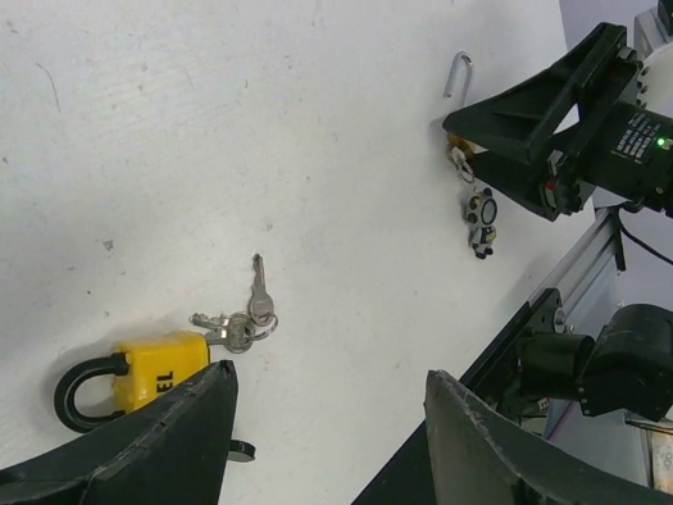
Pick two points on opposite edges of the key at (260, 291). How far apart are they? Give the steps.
Actual size ≈ 4.0 cm
Endpoints: (260, 255), (260, 326)
Apparent size = 326 - 255 = 71 px
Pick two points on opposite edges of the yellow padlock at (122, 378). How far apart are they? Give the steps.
Actual size ≈ 6.7 cm
Endpoints: (56, 413), (202, 338)
Apparent size = sqrt((202 - 56)^2 + (413 - 338)^2) = 164 px
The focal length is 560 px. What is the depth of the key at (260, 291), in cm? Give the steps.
Depth = focal length * actual size / apparent size = 560 * 4.0 / 71 = 31.5 cm
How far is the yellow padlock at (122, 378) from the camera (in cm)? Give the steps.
Depth = focal length * actual size / apparent size = 560 * 6.7 / 164 = 22.9 cm
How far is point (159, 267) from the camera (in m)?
0.271
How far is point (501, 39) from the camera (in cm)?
50.9
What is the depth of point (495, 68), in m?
0.500
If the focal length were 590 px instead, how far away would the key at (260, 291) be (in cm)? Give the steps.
Depth = focal length * actual size / apparent size = 590 * 4.0 / 71 = 33.2 cm
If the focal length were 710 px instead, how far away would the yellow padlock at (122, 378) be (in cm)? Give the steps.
Depth = focal length * actual size / apparent size = 710 * 6.7 / 164 = 29.0 cm
